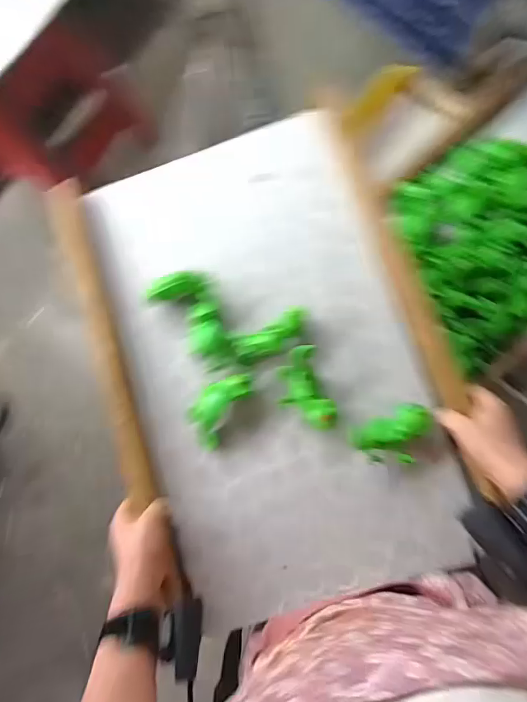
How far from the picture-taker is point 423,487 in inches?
19.46

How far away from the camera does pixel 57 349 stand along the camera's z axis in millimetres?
1354

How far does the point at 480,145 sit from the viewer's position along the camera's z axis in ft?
2.610

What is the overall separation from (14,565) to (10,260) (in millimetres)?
972

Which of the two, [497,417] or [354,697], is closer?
[354,697]

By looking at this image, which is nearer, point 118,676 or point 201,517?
point 118,676

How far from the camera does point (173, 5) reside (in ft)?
3.600

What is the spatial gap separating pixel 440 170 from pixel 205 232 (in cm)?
52.1

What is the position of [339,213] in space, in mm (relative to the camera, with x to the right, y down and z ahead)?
(103, -186, 574)

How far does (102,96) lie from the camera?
1.157 metres

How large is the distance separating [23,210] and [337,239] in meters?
1.120

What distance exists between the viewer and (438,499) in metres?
0.487

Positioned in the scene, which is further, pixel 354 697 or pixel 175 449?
pixel 175 449

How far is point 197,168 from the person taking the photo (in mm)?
565

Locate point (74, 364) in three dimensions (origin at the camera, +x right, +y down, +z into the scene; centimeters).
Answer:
(-62.0, 4.5, 139.4)

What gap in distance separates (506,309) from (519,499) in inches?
17.65

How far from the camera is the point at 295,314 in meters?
0.506

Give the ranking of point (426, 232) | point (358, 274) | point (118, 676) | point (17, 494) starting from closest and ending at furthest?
1. point (118, 676)
2. point (358, 274)
3. point (426, 232)
4. point (17, 494)

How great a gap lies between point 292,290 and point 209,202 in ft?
0.536

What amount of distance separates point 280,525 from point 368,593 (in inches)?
4.56

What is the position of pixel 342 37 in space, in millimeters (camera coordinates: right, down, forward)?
(221, -883, 1195)

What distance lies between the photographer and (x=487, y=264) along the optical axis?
2.471 feet

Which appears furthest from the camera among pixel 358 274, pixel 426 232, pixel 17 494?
pixel 17 494
